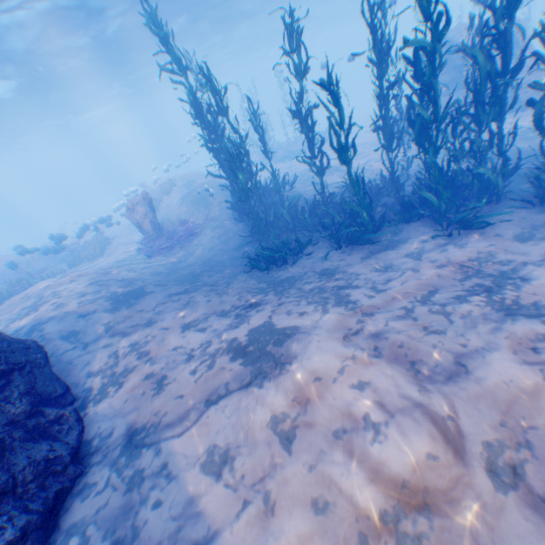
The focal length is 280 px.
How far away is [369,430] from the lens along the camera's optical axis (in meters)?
3.18

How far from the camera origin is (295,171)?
19.4 m

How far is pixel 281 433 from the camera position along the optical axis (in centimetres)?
336

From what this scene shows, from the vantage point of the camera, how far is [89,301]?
7.88m

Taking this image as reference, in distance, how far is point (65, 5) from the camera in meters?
15.3

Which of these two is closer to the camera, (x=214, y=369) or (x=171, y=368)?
(x=214, y=369)

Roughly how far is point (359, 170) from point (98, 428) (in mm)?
14490

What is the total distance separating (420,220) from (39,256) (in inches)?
981

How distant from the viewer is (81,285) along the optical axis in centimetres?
924

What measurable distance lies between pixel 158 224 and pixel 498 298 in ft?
48.2

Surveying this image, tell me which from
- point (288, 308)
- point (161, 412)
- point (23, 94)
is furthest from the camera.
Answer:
point (23, 94)

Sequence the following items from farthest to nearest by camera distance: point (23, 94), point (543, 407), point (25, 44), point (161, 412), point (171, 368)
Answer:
point (23, 94) → point (25, 44) → point (171, 368) → point (161, 412) → point (543, 407)

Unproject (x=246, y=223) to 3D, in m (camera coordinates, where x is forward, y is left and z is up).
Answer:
(11.39, 1.05, 2.01)

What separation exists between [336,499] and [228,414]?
61.6 inches

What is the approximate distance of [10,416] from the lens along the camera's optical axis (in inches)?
151

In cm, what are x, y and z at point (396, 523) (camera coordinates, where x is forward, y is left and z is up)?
(268, -119, -240)

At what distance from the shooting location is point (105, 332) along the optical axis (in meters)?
6.53

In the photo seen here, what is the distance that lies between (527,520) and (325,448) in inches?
74.4

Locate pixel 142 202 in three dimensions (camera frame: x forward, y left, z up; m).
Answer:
(14.96, 6.99, 3.77)

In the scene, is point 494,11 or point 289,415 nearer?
point 289,415

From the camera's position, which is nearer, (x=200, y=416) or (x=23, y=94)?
(x=200, y=416)

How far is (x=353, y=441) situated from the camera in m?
3.13

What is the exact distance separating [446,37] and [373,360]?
61.3 feet
